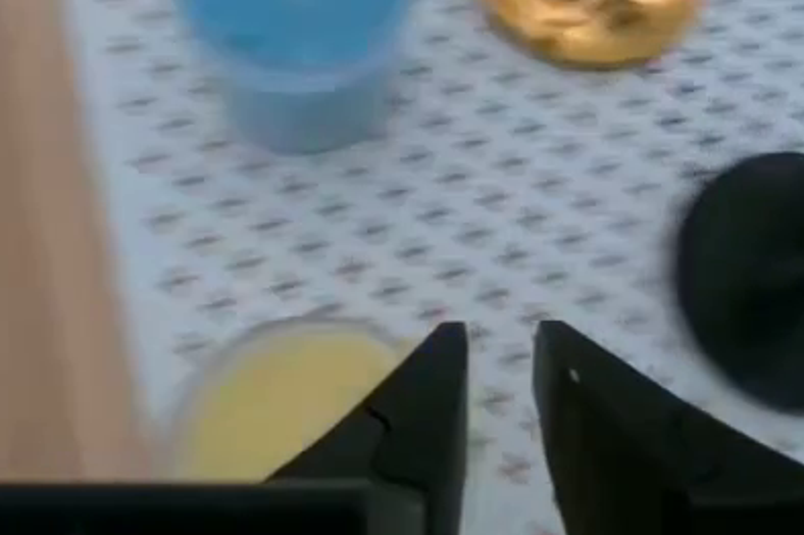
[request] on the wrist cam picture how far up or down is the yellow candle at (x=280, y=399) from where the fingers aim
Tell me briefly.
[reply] Target offset 3.2 cm down.
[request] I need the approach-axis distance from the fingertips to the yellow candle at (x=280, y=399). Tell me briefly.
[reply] Around 3.1 cm to go.
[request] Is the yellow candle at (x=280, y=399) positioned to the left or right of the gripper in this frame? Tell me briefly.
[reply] Left, as far as I can tell.
